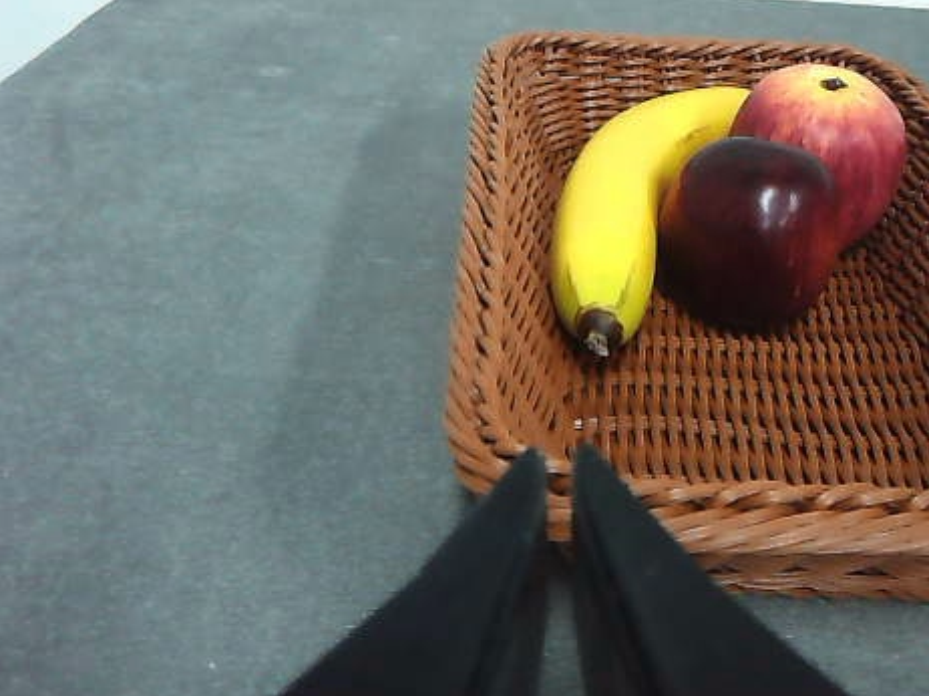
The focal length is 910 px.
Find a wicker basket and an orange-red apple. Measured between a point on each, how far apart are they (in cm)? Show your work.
Wicker basket: pixel (507, 276), depth ≈ 26.7 cm
Orange-red apple: pixel (831, 133), depth ≈ 33.9 cm
Offset in the image plane ≈ 12.7 cm
Depth offset = 33.9 − 26.7 = 7.2 cm
Total distance = √(offset in the image plane² + depth offset²) = √(12.7² + 7.2²) = 14.6 cm
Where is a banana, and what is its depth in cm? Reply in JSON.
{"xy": [616, 202], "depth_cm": 32.6}
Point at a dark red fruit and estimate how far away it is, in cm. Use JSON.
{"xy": [751, 230], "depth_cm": 30.4}
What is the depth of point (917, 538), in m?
0.192
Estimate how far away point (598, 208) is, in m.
0.321
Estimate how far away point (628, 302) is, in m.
0.294
